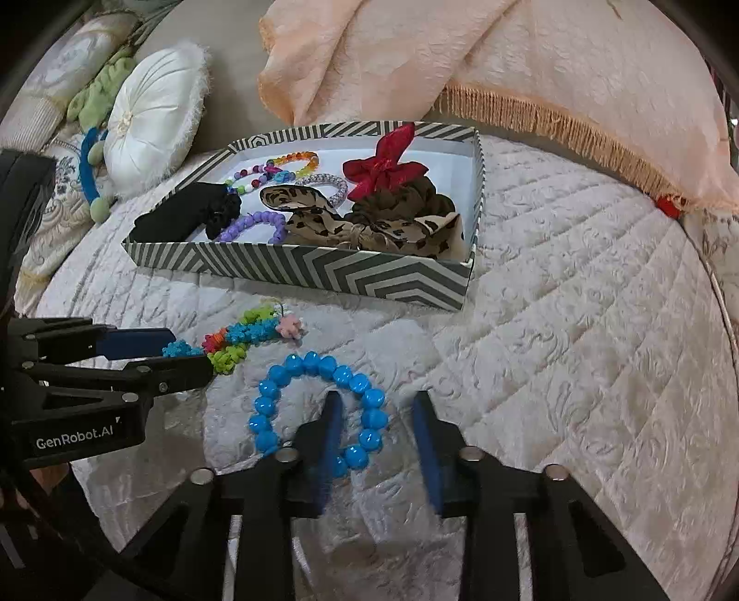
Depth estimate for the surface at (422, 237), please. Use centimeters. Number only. 11.3
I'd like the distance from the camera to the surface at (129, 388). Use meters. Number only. 0.082
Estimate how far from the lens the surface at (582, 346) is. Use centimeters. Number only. 12.7
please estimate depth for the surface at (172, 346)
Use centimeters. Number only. 13.5
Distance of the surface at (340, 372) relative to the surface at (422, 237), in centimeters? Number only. 7.0
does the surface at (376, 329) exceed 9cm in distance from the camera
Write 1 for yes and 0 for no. 1
